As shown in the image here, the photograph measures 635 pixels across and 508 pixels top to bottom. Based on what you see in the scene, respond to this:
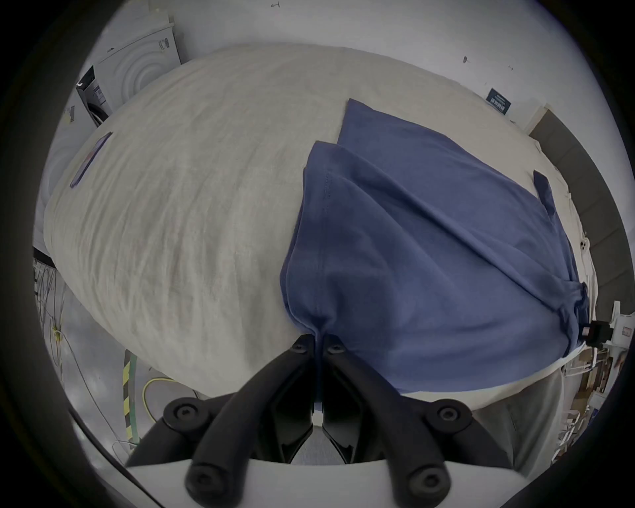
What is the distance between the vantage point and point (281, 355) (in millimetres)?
82

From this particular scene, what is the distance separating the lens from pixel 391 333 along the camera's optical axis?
0.374ft

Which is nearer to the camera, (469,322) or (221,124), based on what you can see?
(469,322)

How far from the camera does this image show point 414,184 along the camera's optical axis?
6.18 inches

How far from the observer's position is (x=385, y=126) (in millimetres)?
181

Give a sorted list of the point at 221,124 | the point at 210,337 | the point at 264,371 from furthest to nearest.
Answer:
the point at 221,124, the point at 210,337, the point at 264,371

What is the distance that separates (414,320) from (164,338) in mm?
186

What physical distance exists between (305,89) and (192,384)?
1.190 feet

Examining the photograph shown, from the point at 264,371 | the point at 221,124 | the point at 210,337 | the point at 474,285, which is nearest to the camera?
the point at 264,371

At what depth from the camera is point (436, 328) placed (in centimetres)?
11.9

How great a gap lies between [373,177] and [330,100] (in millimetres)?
148

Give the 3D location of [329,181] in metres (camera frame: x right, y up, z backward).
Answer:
(0.009, 0.059, -0.142)

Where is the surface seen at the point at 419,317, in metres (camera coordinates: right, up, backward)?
(0.074, -0.046, -0.120)

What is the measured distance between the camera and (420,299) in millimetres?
125

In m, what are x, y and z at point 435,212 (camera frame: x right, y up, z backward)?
(0.105, 0.038, -0.145)

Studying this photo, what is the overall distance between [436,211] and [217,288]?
0.189 m

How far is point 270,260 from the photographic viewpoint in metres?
0.122

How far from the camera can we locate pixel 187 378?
9.6 cm

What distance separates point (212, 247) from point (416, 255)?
152 millimetres

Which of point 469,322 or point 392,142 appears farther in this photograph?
point 392,142

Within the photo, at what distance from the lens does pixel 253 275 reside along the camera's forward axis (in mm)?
118

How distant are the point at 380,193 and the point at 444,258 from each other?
0.258 ft
